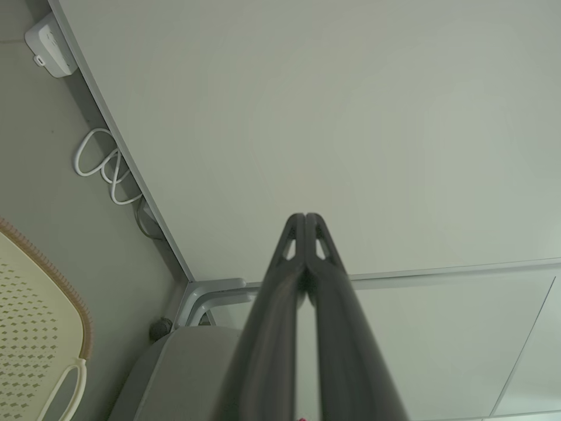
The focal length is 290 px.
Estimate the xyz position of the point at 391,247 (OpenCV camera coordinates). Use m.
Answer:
(0.321, 0.107, 0.805)

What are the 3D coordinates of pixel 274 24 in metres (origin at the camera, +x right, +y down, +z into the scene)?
(-0.012, -0.340, 0.512)

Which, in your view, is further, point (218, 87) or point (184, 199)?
point (184, 199)

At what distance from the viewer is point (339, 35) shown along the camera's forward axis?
50.9cm

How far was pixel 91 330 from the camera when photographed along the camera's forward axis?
45.4 centimetres

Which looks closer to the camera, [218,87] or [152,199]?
[218,87]

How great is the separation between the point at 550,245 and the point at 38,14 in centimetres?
138.0

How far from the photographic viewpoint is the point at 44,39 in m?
0.553

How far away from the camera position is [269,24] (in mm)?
512

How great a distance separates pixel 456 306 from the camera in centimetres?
92.5

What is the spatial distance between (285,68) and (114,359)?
0.755 m

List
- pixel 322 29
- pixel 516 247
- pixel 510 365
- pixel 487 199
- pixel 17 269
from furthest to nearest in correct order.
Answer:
pixel 510 365, pixel 516 247, pixel 487 199, pixel 322 29, pixel 17 269

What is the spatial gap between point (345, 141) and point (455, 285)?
0.626 metres

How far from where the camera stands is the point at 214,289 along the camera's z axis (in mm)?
960

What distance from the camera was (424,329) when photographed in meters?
1.014

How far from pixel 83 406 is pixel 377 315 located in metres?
0.832

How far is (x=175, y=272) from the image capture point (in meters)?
0.997

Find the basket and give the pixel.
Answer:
(4,316)
